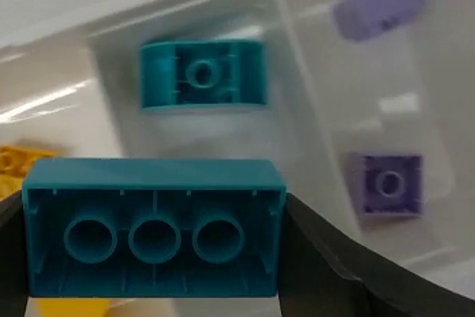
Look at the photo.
If the camera focused exactly on the teal plastic brick at (119, 228), would the purple brick at (386, 3) be blurred because it lies behind the focus or in front of the focus?
(A) behind the focus (B) in front of the focus
-> (A)
Between the teal plastic brick at (119, 228) and the image centre, which has the smaller pixel x-coordinate, the centre or the object?
(A) the object (B) the centre
-> (A)
Raising the minimum range of a depth filter until one of the purple brick at (386, 3) or the teal plastic brick at (119, 228) is dropped, which goes first?
(A) the purple brick (B) the teal plastic brick
-> (B)
If this picture were rotated 90 degrees clockwise, which of the teal plastic brick at (119, 228) or the purple brick at (386, 3) would be further left?
(A) the purple brick (B) the teal plastic brick
-> (B)
Which direction, left or right, must x grow across the image so that the teal plastic brick at (119, 228) gets a larger x than the purple brick at (386, 3)?
(A) right (B) left
-> (B)
